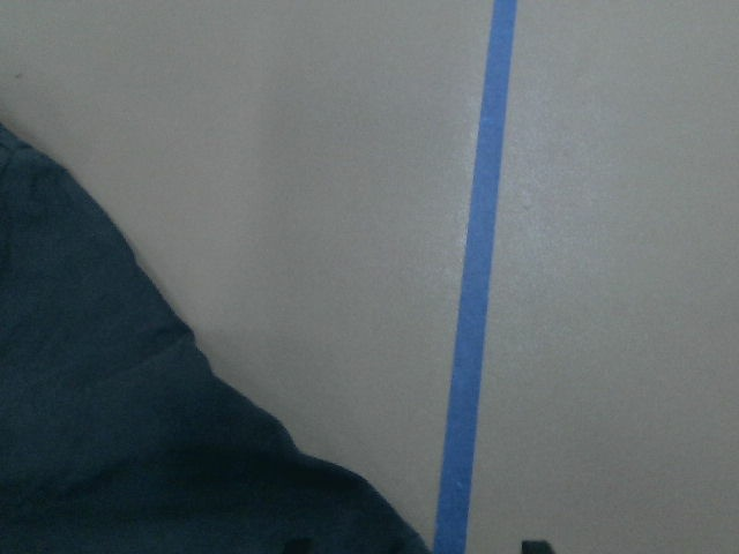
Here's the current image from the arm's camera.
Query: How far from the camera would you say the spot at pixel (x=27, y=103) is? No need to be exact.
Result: 9 in
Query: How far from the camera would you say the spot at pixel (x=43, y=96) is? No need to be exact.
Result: 9 in
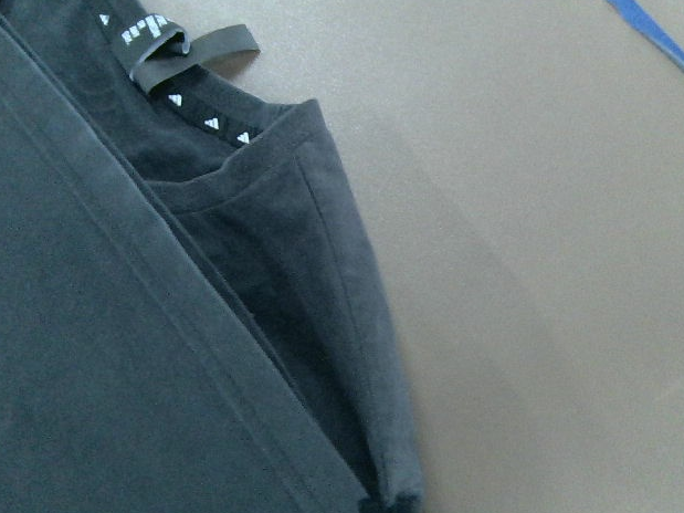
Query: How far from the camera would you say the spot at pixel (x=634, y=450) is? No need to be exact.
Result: 8 in
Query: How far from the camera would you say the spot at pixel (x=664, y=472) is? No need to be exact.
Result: 8 in
